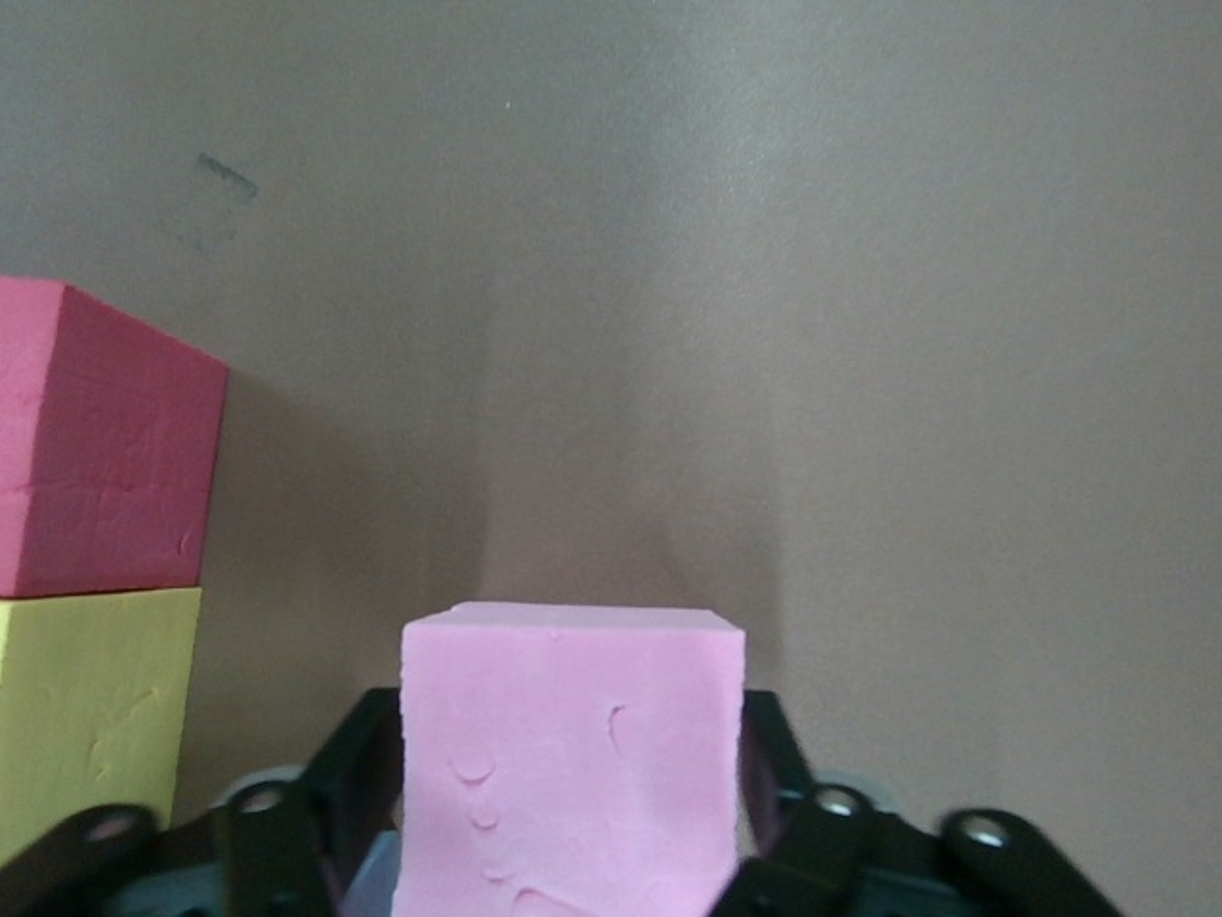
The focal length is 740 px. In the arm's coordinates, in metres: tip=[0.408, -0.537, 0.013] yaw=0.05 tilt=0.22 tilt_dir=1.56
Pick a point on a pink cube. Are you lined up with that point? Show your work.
Pink cube: at (571, 755)
Where the gripper would land: (570, 746)
Offset right in the image ≈ 0.002 m
Offset up in the image ≈ 0.007 m
Image right, in the arm's axes = (cos(yaw), sin(yaw)) = (cos(0.05), sin(0.05)) = (0.999, 0.050)
Image up, in the arm's axes = (-sin(yaw), cos(yaw)) = (-0.050, 0.999)
Move = offset right × image right + offset up × image up = 0.002 × (0.999, 0.050) + 0.007 × (-0.050, 0.999) = (0.002, 0.007) m
Goal = tip + move = (0.408, -0.537) + (0.002, 0.007) = (0.410, -0.530) m
Length of the move = √(0.002² + 0.007²) = 0.007 m
Lined up (within 0.02 m)? 0.007 < 0.02, so yes
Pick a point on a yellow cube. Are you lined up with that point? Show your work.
Yellow cube: at (92, 707)
Where the gripper would land: (570, 746)
Offset right in the image ≈ -0.096 m
Offset up in the image ≈ 0.014 m
Image right, in the arm's axes = (cos(yaw), sin(yaw)) = (cos(0.05), sin(0.05)) = (0.999, 0.050)
Image up, in the arm's axes = (-sin(yaw), cos(yaw)) = (-0.050, 0.999)
Move = offset right × image right + offset up × image up = -0.096 × (0.999, 0.050) + 0.014 × (-0.050, 0.999) = (-0.097, 0.009) m
Goal = tip + move = (0.408, -0.537) + (-0.097, 0.009) = (0.311, -0.528) m
Length of the move = √((-0.097)² + 0.009²) = 0.097 m
Lined up (within 0.02 m)? 0.097 ≥ 0.02, so no
